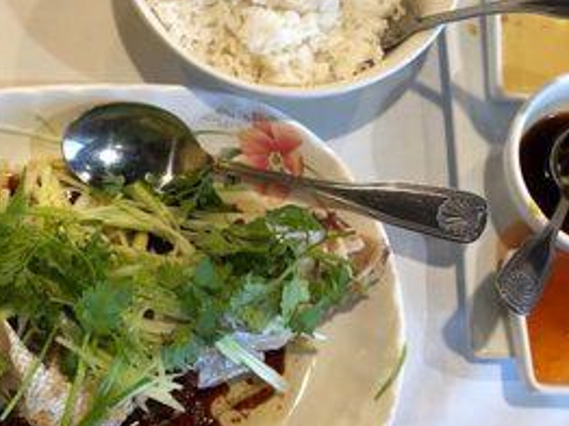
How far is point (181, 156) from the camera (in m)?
0.506
